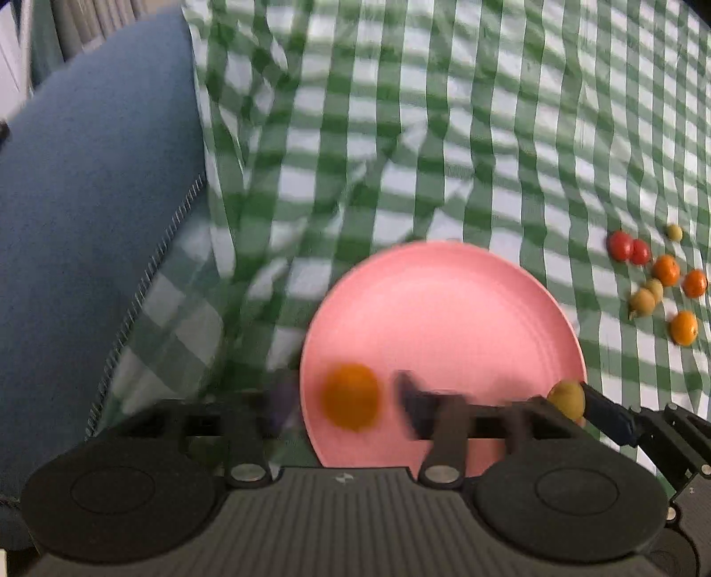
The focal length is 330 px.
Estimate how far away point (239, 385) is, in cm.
20.3
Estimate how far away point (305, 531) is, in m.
0.044
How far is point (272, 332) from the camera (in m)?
0.222
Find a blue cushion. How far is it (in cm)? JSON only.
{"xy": [89, 222], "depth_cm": 14.2}
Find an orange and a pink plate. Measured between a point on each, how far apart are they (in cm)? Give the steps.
Orange: at (351, 396), depth ≈ 18.1 cm
Pink plate: at (449, 306), depth ≈ 23.3 cm
Difference across the image ≈ 8.7 cm
Depth difference = 23.3 - 18.1 = 5.2 cm
Total distance = √(difference across the image² + depth difference²) = √(8.7² + 5.2²) = 10.1 cm
